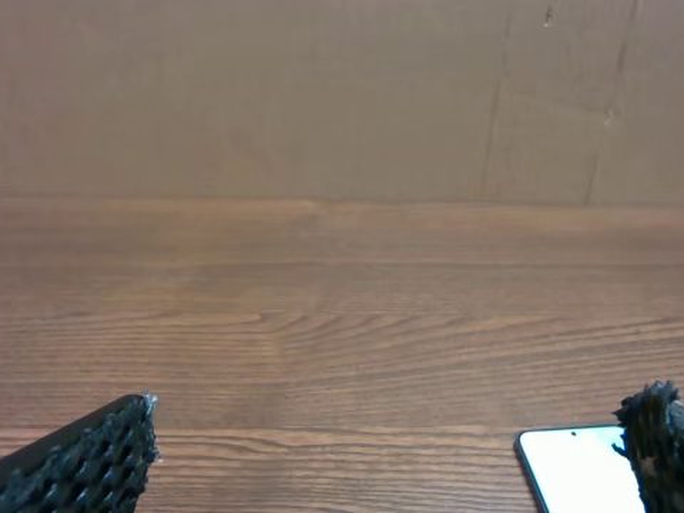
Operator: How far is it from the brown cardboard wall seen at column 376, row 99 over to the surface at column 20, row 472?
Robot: 21.8in.
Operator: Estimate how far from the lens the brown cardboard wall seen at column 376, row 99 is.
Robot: 22.3in.
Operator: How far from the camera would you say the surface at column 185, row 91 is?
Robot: 22.7in.
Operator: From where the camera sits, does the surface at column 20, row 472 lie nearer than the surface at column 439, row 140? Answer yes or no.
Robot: Yes.
